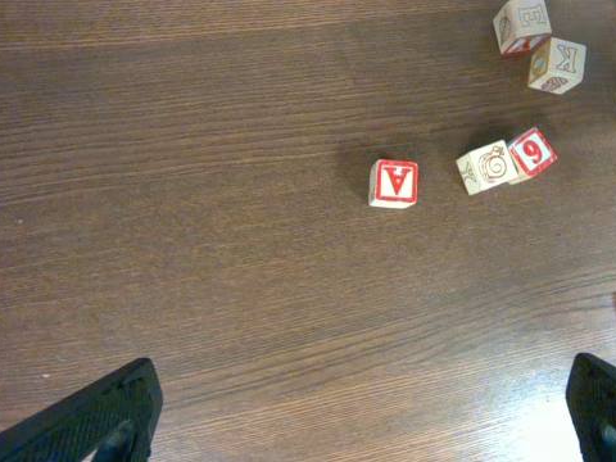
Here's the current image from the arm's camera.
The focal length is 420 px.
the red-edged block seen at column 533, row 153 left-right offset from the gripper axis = 5 inches to the right
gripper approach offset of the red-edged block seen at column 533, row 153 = 9 inches
